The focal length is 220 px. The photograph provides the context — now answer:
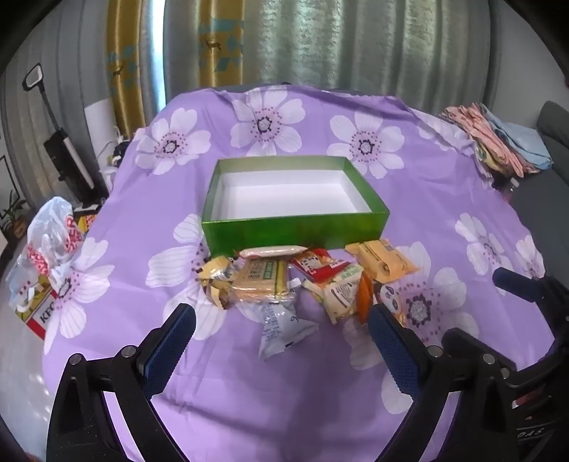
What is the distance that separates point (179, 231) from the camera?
0.35 metres

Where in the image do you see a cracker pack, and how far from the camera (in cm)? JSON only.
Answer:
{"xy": [261, 281], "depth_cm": 22.3}

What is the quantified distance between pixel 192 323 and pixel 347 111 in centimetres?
63.9

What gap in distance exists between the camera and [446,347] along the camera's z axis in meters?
0.09

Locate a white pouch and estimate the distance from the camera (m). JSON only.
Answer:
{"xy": [280, 328], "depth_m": 0.204}

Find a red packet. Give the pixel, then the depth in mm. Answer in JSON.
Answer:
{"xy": [318, 266], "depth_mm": 275}

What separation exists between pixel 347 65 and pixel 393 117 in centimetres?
50.6

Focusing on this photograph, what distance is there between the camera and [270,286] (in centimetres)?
21.0

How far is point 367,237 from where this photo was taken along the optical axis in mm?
323

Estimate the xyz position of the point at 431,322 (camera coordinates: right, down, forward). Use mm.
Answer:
(205, 110, 236)

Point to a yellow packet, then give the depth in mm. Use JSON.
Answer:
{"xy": [382, 261], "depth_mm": 273}

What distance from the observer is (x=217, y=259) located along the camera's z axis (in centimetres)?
24.8

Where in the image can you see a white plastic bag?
[53,241]

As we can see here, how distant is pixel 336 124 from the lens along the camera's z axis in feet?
1.77

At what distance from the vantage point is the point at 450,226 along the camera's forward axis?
1.248ft

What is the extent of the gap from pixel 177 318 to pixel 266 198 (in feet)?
1.18

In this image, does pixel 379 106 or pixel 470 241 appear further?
pixel 379 106

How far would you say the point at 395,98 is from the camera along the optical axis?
46.7 cm

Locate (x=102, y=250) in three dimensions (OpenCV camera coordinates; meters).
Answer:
(-0.327, 0.014, 0.300)

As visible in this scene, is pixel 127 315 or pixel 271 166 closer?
pixel 127 315

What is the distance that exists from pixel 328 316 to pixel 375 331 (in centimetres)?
16.4

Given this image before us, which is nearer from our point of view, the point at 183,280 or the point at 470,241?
the point at 183,280

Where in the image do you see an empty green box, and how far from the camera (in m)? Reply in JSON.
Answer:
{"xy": [291, 230], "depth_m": 0.296}
